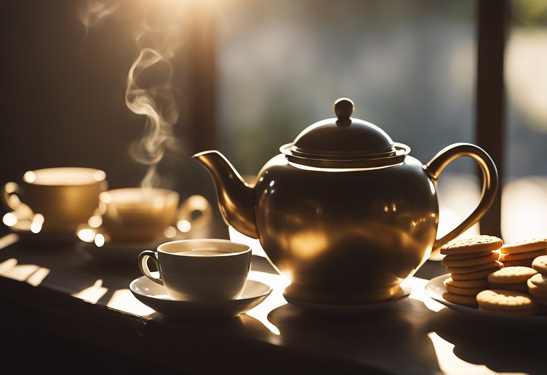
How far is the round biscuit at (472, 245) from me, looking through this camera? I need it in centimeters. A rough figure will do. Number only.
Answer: 81
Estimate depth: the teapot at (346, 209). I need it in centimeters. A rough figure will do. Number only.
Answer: 79
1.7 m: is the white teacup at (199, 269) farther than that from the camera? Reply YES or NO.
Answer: NO
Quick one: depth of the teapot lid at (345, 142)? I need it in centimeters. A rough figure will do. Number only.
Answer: 83
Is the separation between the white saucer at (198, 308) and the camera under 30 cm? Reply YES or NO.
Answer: NO
